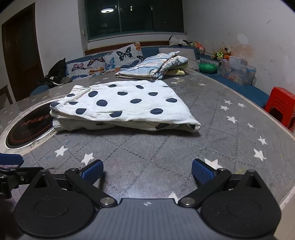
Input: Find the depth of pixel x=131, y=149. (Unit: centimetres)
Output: 18.3 cm
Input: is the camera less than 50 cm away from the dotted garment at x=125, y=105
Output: Yes
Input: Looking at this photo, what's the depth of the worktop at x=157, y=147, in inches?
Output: 7.2 in
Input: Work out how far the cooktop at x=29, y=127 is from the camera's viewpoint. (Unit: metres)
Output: 0.269 m
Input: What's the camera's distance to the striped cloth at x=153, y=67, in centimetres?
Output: 41.5 cm
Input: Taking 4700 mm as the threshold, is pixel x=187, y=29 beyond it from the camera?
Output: No
